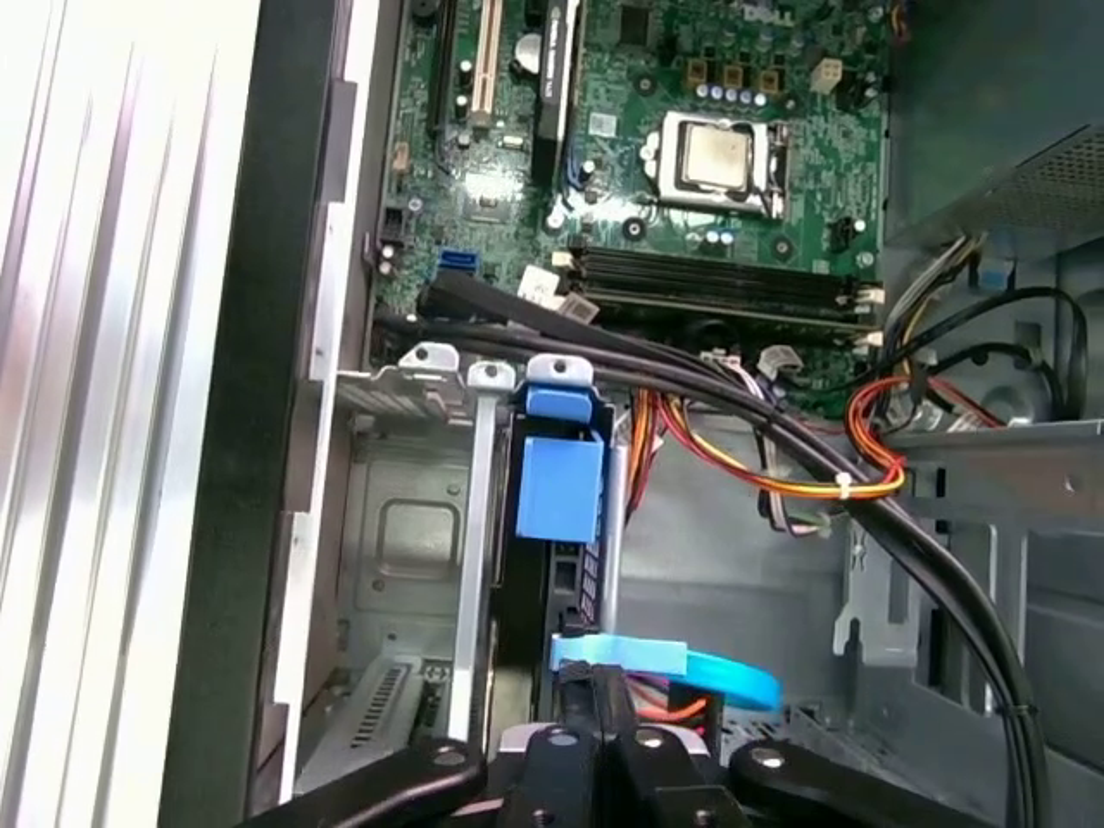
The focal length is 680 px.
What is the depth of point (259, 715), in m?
0.153
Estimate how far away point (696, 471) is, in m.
0.342
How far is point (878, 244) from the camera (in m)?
0.352
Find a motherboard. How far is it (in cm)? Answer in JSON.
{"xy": [673, 156], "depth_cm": 33.1}
